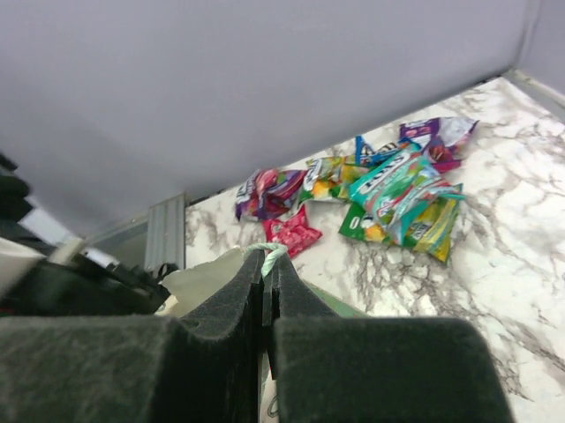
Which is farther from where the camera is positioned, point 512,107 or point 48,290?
point 512,107

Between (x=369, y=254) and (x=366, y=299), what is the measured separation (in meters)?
0.074

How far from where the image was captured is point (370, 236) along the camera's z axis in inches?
20.94

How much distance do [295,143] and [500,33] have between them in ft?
1.422

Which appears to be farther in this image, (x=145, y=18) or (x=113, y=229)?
(x=113, y=229)

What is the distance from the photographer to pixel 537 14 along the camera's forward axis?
1.962 ft

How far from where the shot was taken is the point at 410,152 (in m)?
0.540

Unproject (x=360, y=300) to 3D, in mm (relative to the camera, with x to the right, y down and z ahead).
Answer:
(111, 127, 503)

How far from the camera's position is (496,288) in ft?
1.468

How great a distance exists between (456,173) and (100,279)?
1.800ft

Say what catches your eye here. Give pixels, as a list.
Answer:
- thin string handle [270,254]

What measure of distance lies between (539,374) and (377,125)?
0.527 metres

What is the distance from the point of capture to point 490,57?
674 millimetres

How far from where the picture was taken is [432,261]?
50.0 cm

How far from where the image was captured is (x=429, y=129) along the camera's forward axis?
60.8 centimetres

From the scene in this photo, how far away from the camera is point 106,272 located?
23.3 cm

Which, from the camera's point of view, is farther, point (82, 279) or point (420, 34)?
point (420, 34)

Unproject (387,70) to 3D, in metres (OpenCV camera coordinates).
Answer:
(0.196, -0.270, 0.656)
